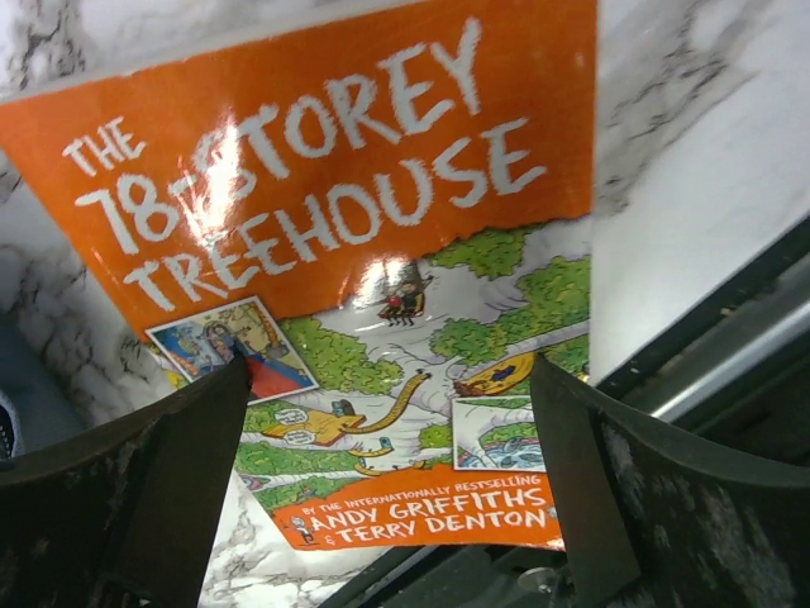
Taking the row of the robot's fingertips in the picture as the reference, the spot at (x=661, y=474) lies below it.
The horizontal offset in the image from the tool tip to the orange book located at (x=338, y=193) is 1.0 cm to the left.
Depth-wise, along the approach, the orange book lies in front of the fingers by 1.5 cm.
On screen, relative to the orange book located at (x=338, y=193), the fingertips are lower.
